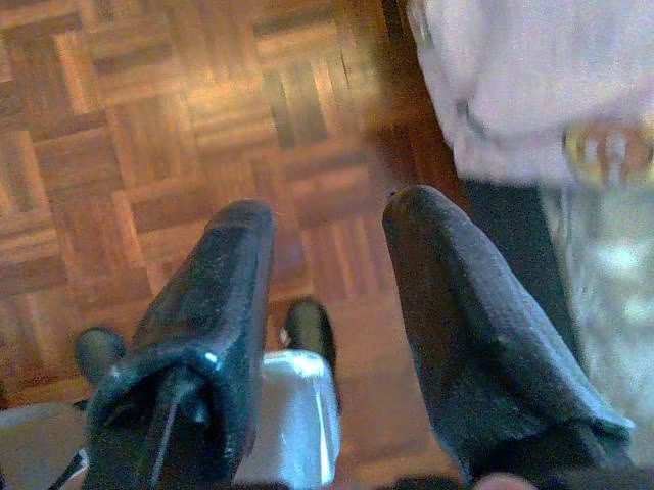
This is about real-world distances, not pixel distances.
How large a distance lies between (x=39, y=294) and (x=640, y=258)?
79.1 centimetres

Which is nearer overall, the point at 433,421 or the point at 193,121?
the point at 433,421

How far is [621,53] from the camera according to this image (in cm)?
26.4

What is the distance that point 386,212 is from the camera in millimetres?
102

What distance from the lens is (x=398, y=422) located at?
66.4 cm

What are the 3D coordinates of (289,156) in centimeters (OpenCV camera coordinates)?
(-5.7, -13.4, 65.5)

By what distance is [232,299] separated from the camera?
61 millimetres

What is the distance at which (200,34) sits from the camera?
25.57 inches

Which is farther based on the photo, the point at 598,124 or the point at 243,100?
the point at 243,100

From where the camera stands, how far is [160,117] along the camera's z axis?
2.137ft

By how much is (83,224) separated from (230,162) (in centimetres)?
25.6

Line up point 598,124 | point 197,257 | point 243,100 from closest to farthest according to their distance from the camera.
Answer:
point 197,257
point 598,124
point 243,100

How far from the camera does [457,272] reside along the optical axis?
0.06m

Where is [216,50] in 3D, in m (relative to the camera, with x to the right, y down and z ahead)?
(-0.173, -0.302, 0.650)

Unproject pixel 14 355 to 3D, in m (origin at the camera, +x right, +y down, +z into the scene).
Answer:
(-0.500, 0.185, 0.662)

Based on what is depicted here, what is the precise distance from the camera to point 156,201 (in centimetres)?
65.4

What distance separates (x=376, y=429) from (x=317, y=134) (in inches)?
19.19

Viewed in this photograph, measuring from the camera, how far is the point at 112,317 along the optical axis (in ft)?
2.16

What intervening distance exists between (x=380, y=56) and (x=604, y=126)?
42.4 centimetres

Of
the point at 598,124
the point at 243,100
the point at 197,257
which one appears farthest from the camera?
the point at 243,100

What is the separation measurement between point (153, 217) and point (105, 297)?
0.492ft

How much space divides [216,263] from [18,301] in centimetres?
76.6
